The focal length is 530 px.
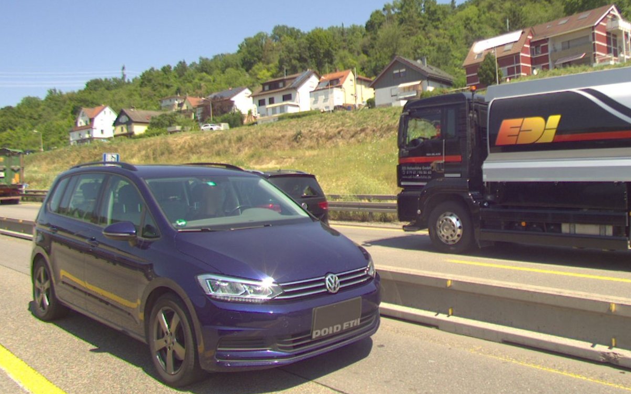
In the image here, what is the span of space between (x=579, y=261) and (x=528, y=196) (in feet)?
4.26

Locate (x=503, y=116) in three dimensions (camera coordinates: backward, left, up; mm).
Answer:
(-8949, -3343, 1389)

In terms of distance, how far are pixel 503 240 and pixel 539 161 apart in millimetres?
1519

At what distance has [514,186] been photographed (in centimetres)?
936

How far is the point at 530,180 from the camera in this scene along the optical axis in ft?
27.6

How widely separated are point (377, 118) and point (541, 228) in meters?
53.9

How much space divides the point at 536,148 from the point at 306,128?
6202cm

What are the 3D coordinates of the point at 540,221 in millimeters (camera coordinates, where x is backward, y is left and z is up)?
(-8380, -3736, -406)

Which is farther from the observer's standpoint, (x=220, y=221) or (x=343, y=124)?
(x=343, y=124)

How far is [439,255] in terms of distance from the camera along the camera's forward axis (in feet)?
32.0

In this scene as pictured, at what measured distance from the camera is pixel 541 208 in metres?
8.46

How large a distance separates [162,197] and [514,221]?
594 cm

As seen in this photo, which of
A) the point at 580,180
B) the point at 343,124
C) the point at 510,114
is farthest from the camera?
the point at 343,124

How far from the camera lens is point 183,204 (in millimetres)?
6576

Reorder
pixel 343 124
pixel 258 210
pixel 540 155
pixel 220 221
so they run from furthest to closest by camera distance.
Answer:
pixel 343 124 → pixel 540 155 → pixel 258 210 → pixel 220 221

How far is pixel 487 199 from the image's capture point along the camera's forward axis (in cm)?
981

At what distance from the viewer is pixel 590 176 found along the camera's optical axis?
767 cm

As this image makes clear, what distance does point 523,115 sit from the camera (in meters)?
8.78

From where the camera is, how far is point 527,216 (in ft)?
27.9

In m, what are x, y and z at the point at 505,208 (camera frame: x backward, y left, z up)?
(-9.20, -3.44, -0.21)

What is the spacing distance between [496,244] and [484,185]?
1049mm

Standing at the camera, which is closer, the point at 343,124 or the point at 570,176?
the point at 570,176
